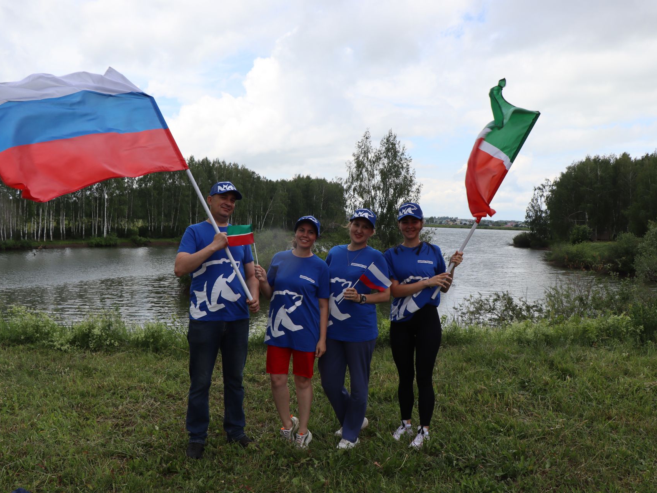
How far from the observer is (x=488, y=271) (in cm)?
3614

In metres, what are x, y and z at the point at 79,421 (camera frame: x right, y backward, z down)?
(-2.57, -4.72, 1.80)

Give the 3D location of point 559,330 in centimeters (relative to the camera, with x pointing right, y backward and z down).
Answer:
(399, -767, 144)

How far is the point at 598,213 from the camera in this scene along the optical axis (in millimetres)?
57590

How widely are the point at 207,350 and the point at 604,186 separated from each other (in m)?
65.5

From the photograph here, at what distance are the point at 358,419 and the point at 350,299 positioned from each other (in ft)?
3.87

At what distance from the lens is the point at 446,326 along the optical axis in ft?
29.5

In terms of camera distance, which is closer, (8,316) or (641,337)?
(641,337)

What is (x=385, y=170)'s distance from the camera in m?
36.2

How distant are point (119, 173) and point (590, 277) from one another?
20.9m

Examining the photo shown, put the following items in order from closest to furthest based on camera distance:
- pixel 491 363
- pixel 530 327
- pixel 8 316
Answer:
pixel 491 363, pixel 530 327, pixel 8 316

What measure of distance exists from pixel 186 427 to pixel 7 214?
52820mm

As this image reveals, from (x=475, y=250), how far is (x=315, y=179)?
98.0 ft

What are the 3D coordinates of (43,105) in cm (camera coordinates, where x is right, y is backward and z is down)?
(-246, -396, -122)

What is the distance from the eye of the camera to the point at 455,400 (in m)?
5.14

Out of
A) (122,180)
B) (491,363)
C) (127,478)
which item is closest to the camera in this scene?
(127,478)

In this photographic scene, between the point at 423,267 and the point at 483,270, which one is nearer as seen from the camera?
the point at 423,267

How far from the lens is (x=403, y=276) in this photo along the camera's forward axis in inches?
171

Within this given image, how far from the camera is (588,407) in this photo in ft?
15.8

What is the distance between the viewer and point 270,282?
430cm

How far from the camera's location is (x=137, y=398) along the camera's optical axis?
17.4 ft

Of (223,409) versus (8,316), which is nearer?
(223,409)

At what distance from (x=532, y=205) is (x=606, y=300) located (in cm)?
6437
